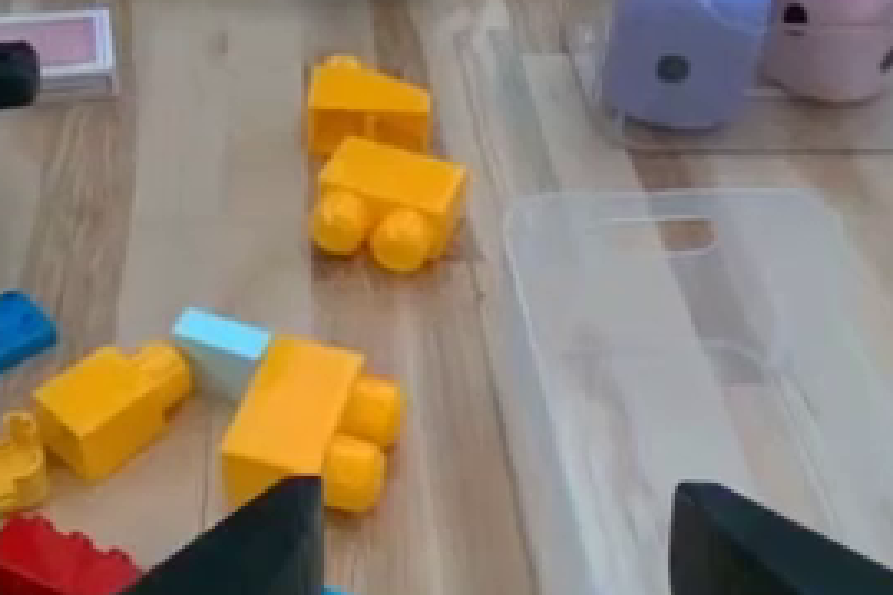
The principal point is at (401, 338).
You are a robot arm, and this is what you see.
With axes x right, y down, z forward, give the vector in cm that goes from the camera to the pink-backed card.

(-19.1, -17.4, 61.3)

